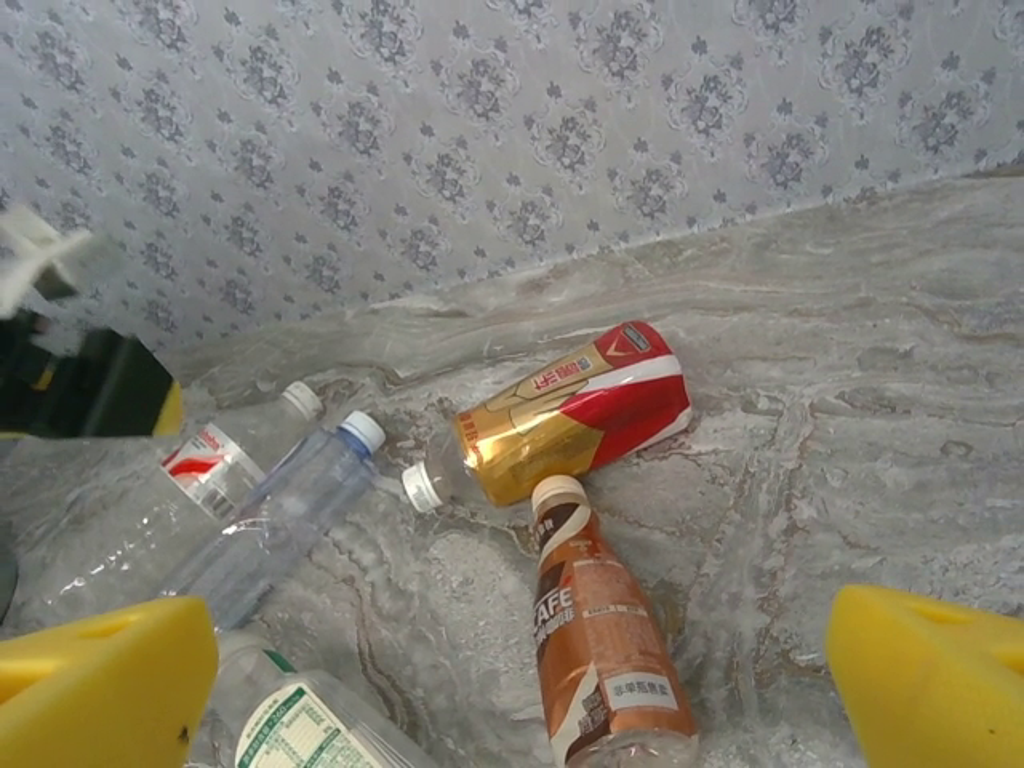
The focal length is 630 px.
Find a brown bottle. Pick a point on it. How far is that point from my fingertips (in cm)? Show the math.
Where the fingertips would meet: pixel (521, 621), depth ≈ 9.3 cm
Brown bottle: pixel (616, 704), depth ≈ 24.0 cm
Forward = object depth − fingertip depth = 24.0 − 9.3 = 14.7 cm
Right of the fingertips ≈ 3.9 cm
Down from the fingertips ≈ 8.8 cm
Distance = √(forward² + right² + down²) = √(14.7² + 3.9² + 8.8²) = 17.6 cm
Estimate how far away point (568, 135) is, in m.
0.533
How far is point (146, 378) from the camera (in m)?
0.345
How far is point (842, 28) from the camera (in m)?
0.455
